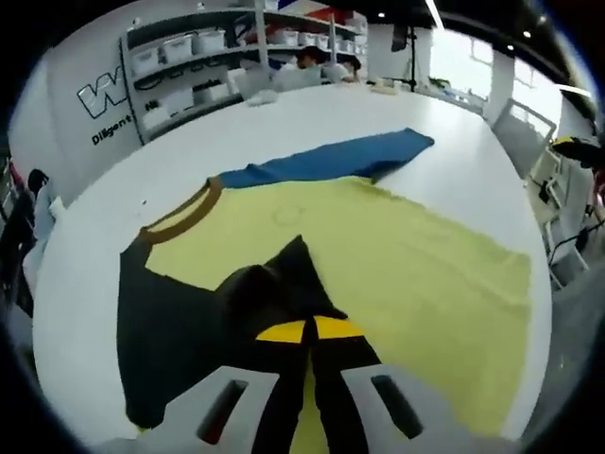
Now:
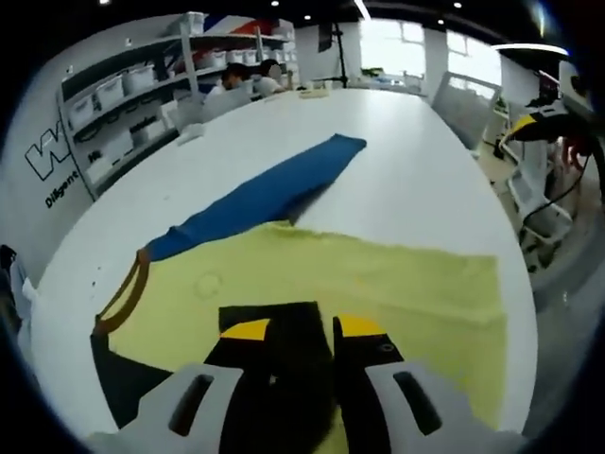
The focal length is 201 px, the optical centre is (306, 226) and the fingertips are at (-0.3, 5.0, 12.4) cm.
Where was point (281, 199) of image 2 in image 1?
[362, 163]
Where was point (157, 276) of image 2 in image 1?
[229, 201]
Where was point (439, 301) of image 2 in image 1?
[483, 276]
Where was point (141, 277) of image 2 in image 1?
[209, 199]
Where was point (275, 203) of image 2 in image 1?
[359, 164]
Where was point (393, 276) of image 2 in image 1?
[452, 244]
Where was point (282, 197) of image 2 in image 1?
[363, 162]
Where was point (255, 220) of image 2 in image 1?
[340, 173]
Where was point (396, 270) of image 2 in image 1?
[454, 240]
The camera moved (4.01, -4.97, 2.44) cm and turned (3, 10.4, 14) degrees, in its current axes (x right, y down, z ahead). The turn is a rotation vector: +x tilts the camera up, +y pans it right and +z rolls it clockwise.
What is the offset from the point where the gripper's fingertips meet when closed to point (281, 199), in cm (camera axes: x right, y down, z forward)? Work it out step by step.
Same point in image 1: (362, 163)
Lens distortion: too large to triangulate
Depth ~ 25.2 cm
Right of the camera = (x - centre x) * depth / focal length = (281 - 306) * 25.2 / 201 = -3.1 cm
Down from the camera = (y - centre y) * depth / focal length = (199 - 226) * 25.2 / 201 = -3.4 cm
Offset = (right, down, depth) - fingertips = (-3.1, -3.4, 25.2) - (-0.3, 5.0, 12.4) = (-2.8, -8.4, 12.8) cm
Between the fingers? no
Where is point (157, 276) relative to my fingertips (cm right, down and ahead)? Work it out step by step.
Same point in image 1: (229, 201)
Lens distortion: too large to triangulate
Depth ~ 18.3 cm
Right of the camera ~ -17.5 cm
Down from the camera ~ 5.9 cm
Offset = (right, down, depth) - fingertips = (-17.5, 5.9, 18.3) - (-0.3, 5.0, 12.4) = (-17.2, 0.9, 5.9) cm
Between the fingers? no
